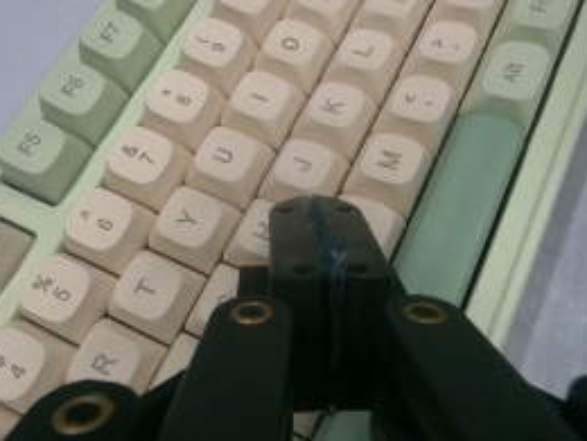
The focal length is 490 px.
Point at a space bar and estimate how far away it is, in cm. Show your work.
Position in the image: (452, 220)
Endpoints: (425, 192), (494, 220)
Apparent span = √((494 - 425)² + (220 - 192)²) = 74 px
Physical span ≈ 1.7 cm
Distance = focal length × physical span / apparent span = 490 × 1.7 / 74 = 11.3 cm
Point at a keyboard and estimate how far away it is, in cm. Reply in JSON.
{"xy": [215, 107], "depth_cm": 12.8}
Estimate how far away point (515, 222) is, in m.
0.116
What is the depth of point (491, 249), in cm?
11.4
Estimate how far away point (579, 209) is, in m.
0.136
